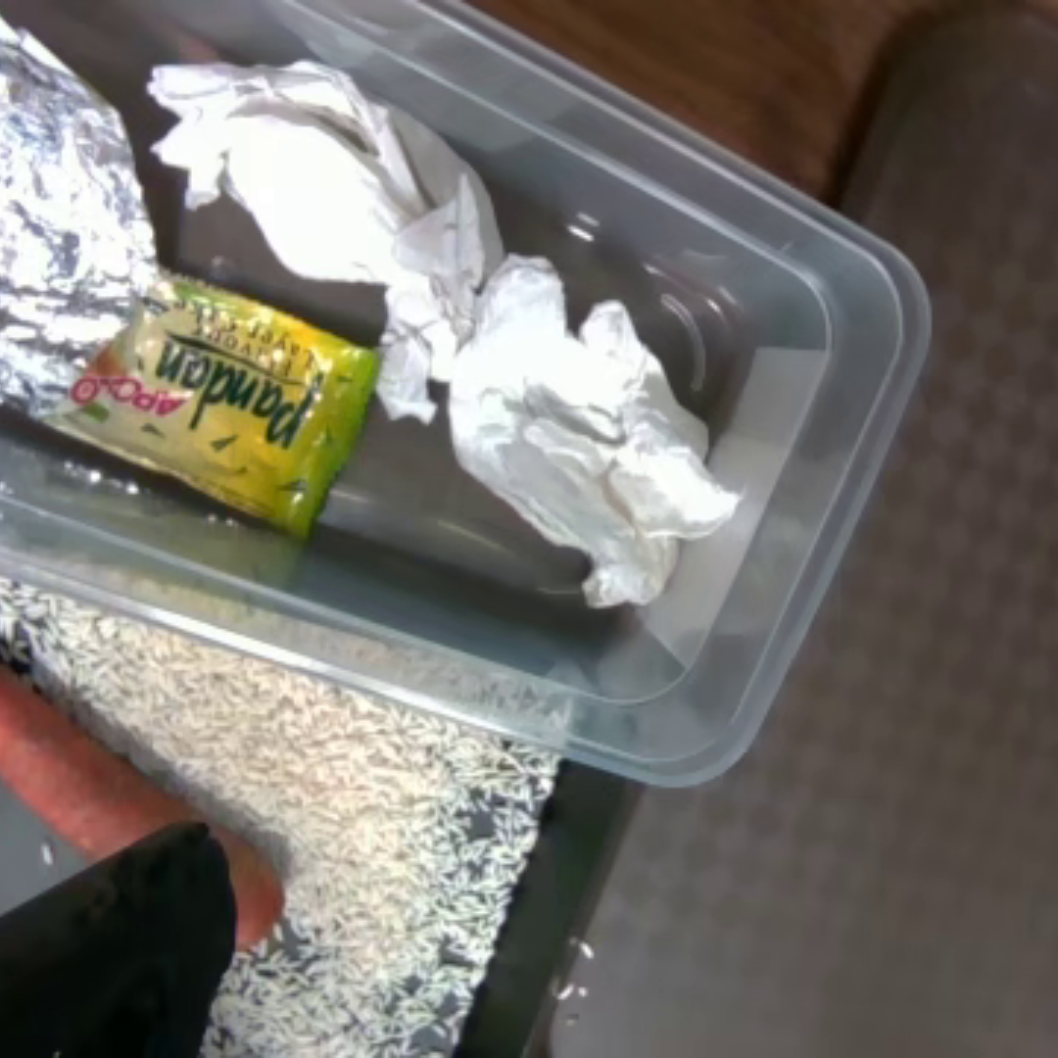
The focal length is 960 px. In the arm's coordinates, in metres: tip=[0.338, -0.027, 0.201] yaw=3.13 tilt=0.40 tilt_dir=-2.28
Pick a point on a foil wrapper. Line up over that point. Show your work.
Foil wrapper: pixel (7, 268)
Spot straight below the gripper: (476, 538)
Offset right in the image ≈ -0.118 m
Offset up in the image ≈ 0.074 m
Image right, in the arm's axes = (cos(yaw), sin(yaw)) = (cos(3.13), sin(3.13)) = (-1.000, 0.012)
Image up, in the arm's axes = (-sin(yaw), cos(yaw)) = (-0.012, -1.000)
Move = offset right × image right + offset up × image up = -0.118 × (-1.000, 0.012) + 0.074 × (-0.012, -1.000) = (0.117, -0.075) m
New position = tip + move = (0.338, -0.027) + (0.117, -0.075) = (0.455, -0.102) m
Distance to move = √(0.117² + (-0.075)²) = 0.139 m
Lined up already (within 0.02 m)? 0.139 ≥ 0.02, so no
